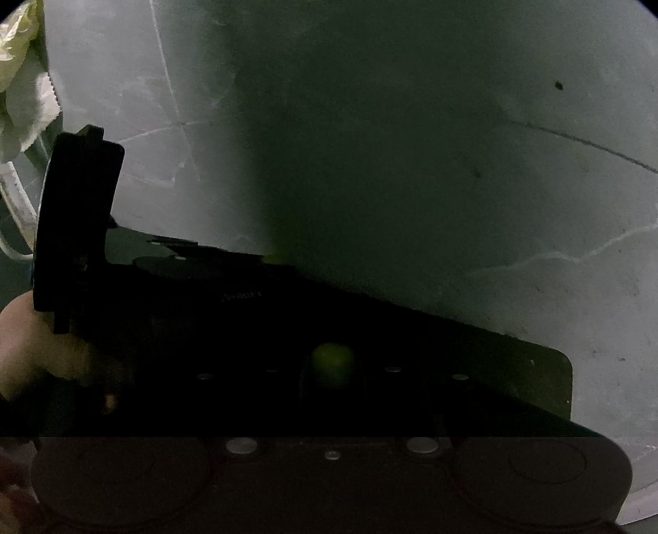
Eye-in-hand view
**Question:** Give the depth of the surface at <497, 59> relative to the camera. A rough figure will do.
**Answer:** About 103 millimetres.

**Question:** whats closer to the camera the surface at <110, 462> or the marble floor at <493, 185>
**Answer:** The surface at <110, 462>.

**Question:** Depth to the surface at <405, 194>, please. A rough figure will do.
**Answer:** About 183 millimetres.

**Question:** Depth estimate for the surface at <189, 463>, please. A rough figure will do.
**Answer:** About 47 millimetres.

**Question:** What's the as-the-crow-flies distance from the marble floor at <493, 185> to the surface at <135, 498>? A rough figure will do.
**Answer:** About 193 millimetres.

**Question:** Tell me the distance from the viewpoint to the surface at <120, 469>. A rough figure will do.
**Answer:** About 40 millimetres.

